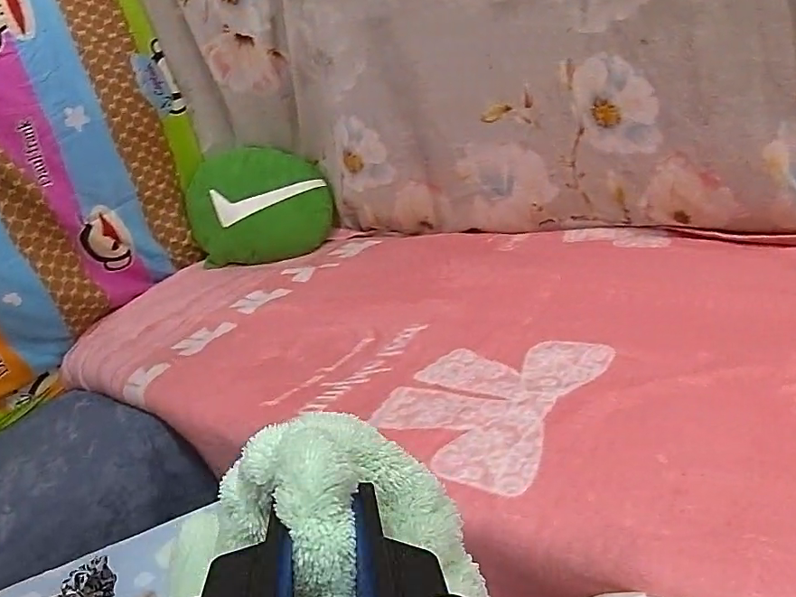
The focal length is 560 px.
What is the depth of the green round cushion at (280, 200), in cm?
135.7
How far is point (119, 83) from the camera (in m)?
1.10
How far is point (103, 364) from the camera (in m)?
1.04
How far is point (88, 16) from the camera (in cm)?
99.5
